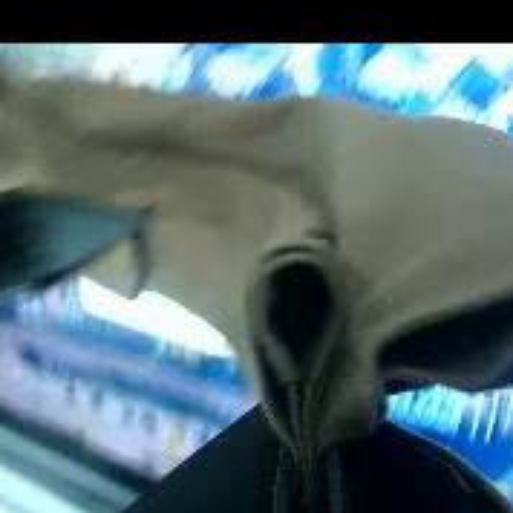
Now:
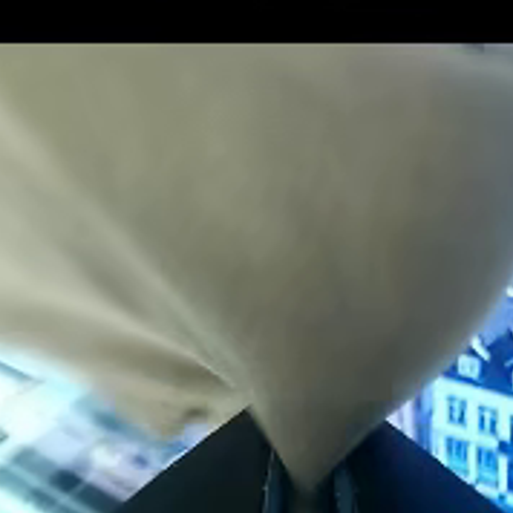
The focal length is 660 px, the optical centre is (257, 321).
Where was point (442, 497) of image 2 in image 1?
on the gripper
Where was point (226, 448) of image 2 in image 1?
on the gripper
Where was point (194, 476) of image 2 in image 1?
on the gripper
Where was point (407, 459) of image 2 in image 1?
on the gripper
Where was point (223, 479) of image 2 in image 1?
on the gripper
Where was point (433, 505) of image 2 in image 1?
on the gripper
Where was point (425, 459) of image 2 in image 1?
on the gripper
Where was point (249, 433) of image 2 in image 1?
on the gripper
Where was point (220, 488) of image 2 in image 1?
on the gripper
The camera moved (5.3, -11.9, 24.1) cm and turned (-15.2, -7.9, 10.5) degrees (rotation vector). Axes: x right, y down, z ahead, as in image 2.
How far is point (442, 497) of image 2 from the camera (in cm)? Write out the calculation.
Same point in image 1: it moves with the camera, so can't triangulate
Estimated depth ≈ 11.2 cm
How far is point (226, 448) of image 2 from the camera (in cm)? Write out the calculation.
Same point in image 1: it moves with the camera, so can't triangulate
Estimated depth ≈ 13.2 cm
